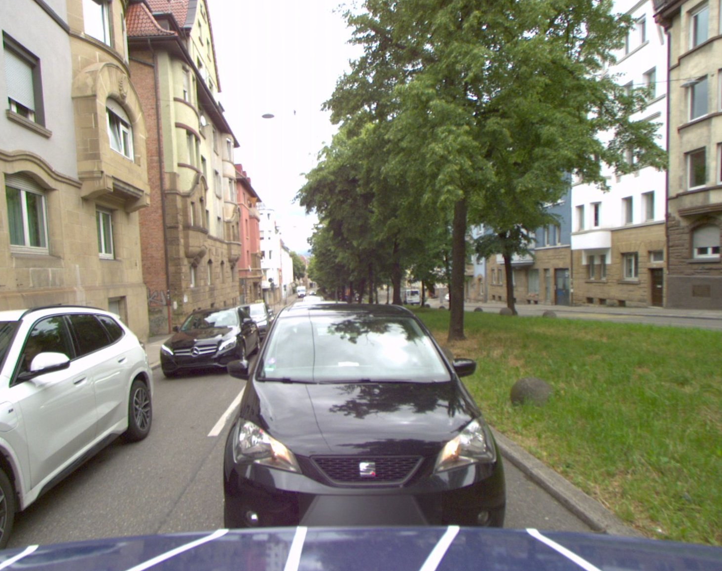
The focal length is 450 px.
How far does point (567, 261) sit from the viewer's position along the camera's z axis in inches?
1370

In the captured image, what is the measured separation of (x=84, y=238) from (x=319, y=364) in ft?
36.6

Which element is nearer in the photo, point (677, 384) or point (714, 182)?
point (677, 384)

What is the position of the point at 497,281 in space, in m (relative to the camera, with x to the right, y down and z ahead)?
(12.99, -0.33, 47.27)

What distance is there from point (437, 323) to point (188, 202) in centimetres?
1383

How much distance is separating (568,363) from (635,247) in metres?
23.3

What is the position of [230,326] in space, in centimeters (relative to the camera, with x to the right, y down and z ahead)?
(-342, 104, 1105)

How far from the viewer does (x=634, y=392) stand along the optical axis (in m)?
6.16

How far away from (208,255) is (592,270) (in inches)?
995

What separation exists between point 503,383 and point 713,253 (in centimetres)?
2163

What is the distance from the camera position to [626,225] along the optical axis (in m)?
28.9

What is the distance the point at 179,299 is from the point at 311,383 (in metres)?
19.3

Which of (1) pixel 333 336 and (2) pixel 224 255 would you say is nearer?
(1) pixel 333 336

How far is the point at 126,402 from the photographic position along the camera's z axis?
15.3ft

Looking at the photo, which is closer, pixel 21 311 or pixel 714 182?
pixel 21 311

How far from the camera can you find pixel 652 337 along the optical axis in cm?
1146

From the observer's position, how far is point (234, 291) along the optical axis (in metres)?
35.6

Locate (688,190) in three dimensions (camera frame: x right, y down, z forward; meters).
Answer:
(15.13, -4.44, 23.88)

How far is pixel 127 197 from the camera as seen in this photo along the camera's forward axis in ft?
46.6

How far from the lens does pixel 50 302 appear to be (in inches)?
398

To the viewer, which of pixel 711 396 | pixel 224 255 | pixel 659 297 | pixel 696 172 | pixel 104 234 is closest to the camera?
pixel 711 396

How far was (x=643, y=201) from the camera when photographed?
27.4 m

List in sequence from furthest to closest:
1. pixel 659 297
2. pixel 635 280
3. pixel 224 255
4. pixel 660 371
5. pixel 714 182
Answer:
pixel 224 255
pixel 635 280
pixel 659 297
pixel 714 182
pixel 660 371
